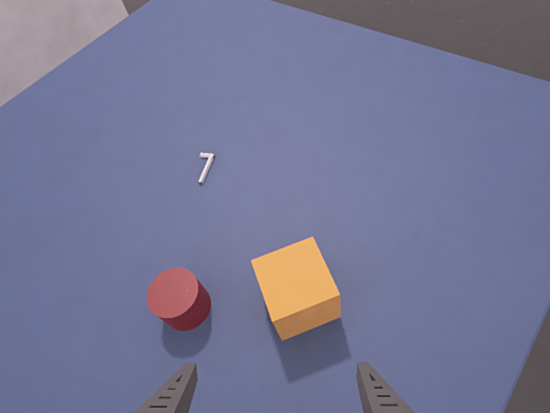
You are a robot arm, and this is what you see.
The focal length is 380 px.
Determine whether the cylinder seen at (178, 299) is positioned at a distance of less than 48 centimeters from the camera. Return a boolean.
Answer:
true
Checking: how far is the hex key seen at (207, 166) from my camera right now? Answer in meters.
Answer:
~0.348 meters
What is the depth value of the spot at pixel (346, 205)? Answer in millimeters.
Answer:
~308 millimeters
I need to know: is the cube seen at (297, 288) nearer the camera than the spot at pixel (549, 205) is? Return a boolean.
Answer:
true
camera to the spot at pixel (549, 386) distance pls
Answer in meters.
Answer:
~0.927 meters
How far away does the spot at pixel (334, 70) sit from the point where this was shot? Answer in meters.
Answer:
~0.401 meters
